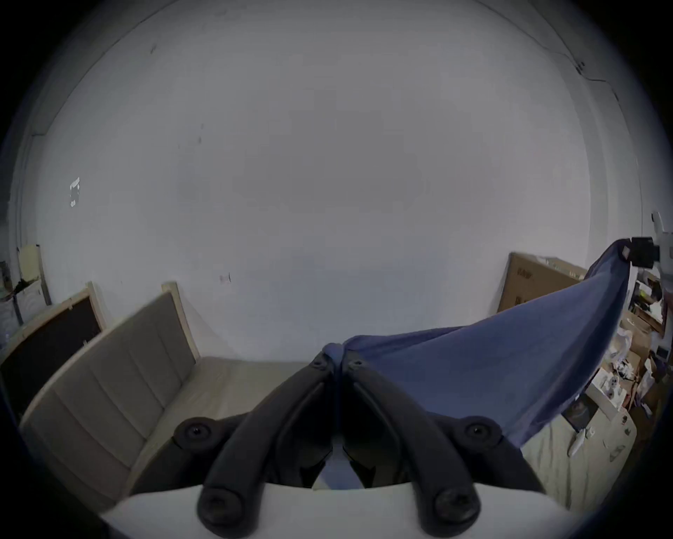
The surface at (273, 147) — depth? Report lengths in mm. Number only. 575
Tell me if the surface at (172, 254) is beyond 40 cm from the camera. yes
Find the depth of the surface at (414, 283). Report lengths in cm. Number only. 74.1
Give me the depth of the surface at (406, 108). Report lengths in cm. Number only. 54.2
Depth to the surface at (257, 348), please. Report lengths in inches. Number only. 31.4
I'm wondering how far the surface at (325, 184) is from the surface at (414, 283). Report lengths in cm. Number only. 49.2
